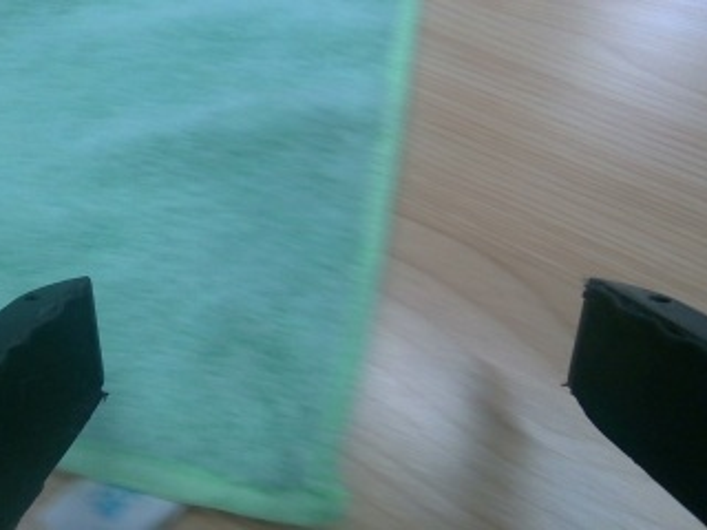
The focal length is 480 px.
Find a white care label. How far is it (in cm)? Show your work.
Position in the image: (93, 506)
Opposite edges: (49, 504), (180, 504)
Size in pixels = 180 - 49 = 131 px
Real size ~ 3.0 cm
Distance = focal length * real size / size in pixels = 480 * 3.0 / 131 = 11.0 cm
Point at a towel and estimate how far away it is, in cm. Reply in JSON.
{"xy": [144, 146], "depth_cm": 15.5}
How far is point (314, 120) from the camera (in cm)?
15.7
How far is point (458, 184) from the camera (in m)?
0.14
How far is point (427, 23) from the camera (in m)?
0.18
